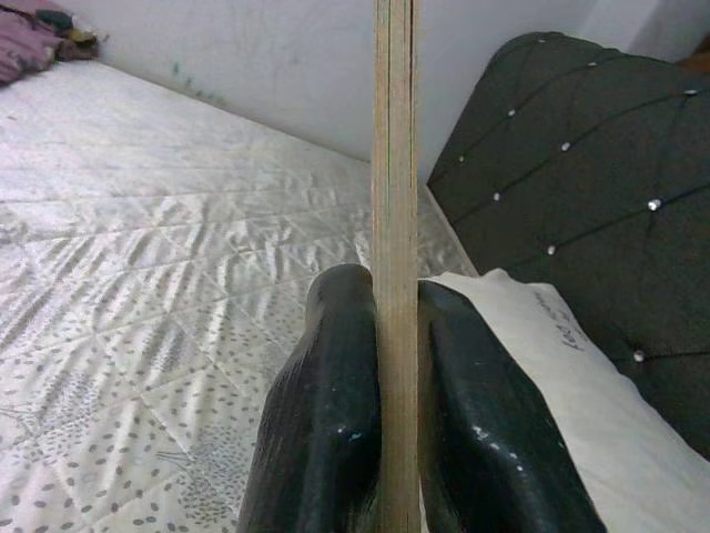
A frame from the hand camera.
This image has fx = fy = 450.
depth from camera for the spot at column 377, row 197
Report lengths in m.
0.083 m
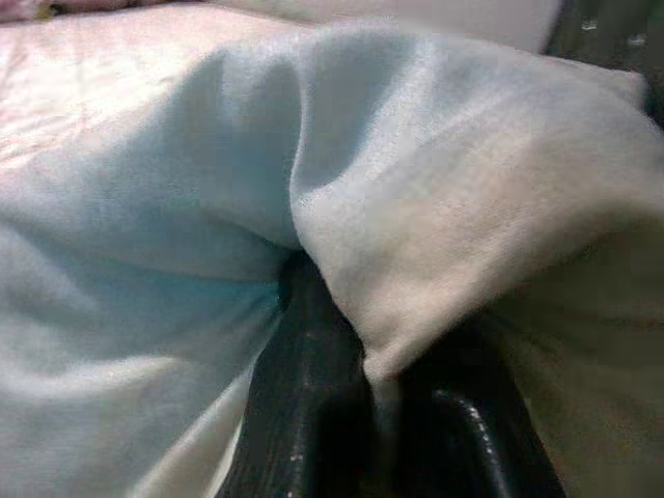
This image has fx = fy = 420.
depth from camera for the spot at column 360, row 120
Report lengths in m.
0.066 m
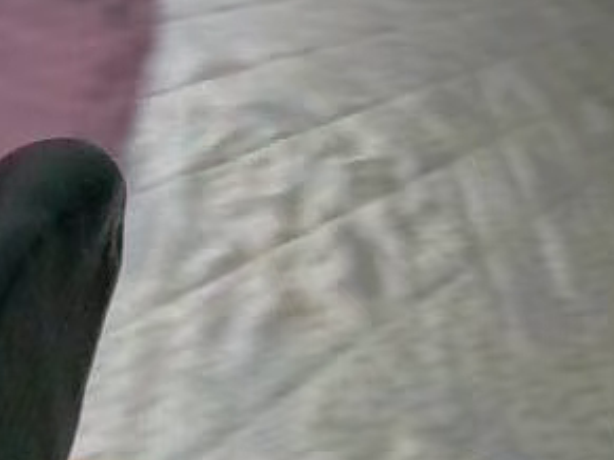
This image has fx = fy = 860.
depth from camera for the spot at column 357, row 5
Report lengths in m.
0.979 m
